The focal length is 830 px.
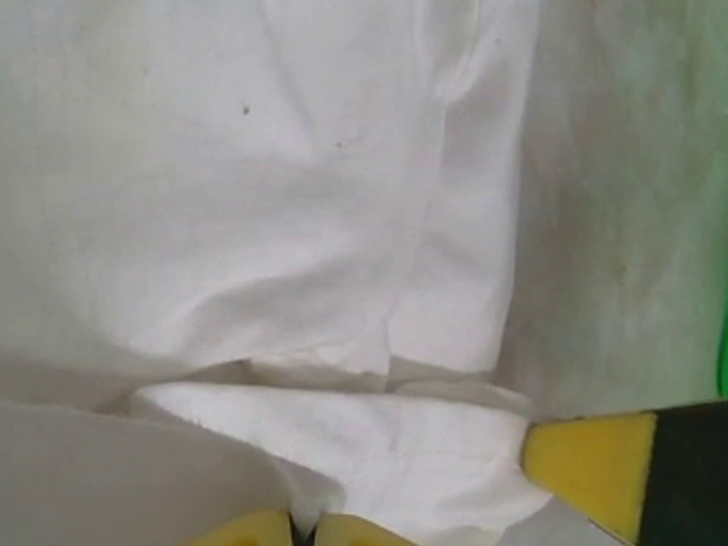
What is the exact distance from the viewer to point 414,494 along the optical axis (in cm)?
22.0

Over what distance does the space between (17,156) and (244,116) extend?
4.9 cm

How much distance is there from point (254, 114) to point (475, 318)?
92 millimetres

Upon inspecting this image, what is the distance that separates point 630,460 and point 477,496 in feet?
0.144

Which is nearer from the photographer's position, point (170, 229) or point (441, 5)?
point (170, 229)

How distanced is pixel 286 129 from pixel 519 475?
0.134 meters

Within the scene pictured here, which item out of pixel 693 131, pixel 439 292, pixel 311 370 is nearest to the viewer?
pixel 311 370

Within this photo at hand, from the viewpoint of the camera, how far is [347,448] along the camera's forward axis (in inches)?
7.58

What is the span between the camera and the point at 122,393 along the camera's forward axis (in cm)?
15.8

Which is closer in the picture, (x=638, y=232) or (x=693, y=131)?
(x=638, y=232)

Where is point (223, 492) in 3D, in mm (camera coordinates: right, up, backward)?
(-27, -41, -155)

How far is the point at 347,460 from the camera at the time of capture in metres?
0.194

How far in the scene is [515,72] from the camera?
24.4 cm

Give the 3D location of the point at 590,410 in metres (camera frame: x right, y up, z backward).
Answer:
(0.104, -0.063, -0.390)

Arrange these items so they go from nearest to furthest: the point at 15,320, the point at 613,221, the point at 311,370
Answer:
1. the point at 15,320
2. the point at 311,370
3. the point at 613,221

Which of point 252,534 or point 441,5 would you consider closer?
point 252,534

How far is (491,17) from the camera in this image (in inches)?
9.37

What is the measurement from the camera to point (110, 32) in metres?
0.156

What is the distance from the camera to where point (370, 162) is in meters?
0.206

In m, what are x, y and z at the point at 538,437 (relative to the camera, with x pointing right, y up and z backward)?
(0.051, -0.049, -0.250)

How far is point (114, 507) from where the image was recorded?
14.4 centimetres

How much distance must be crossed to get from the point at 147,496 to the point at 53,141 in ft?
0.221
